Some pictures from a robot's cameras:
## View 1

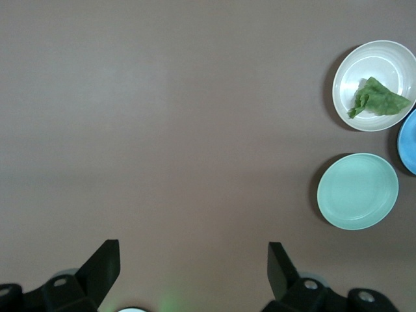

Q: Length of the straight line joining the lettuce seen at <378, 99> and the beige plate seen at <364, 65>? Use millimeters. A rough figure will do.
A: around 84 millimetres
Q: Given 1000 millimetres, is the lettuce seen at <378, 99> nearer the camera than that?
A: yes
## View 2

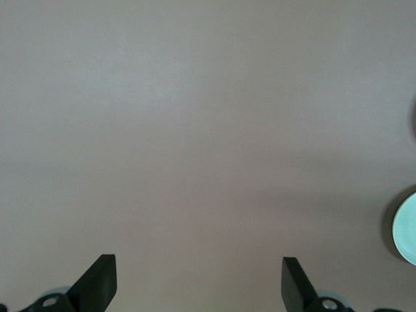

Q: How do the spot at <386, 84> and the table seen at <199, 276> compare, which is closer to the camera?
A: the spot at <386, 84>
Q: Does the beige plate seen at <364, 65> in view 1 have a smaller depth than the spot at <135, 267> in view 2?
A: yes
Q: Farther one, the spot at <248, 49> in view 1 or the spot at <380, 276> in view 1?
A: the spot at <380, 276> in view 1
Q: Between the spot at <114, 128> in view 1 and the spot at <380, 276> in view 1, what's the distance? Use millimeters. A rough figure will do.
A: around 804 millimetres
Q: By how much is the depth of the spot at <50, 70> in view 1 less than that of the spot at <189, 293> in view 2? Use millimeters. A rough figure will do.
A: 105 millimetres
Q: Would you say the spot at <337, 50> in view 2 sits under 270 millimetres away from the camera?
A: no
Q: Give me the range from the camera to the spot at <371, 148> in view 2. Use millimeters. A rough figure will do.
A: around 601 millimetres
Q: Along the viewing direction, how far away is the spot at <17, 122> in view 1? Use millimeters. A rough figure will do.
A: around 602 millimetres
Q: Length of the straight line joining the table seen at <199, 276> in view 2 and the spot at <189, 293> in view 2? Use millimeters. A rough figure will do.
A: around 53 millimetres
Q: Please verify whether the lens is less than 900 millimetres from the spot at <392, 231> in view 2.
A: yes
